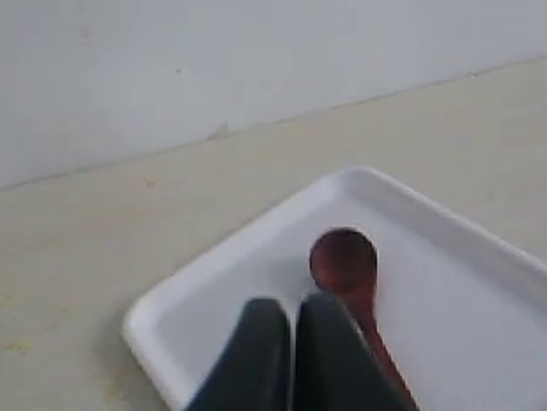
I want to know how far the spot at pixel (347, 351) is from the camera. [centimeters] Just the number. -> 10.0
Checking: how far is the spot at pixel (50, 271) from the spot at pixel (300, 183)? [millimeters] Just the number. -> 194
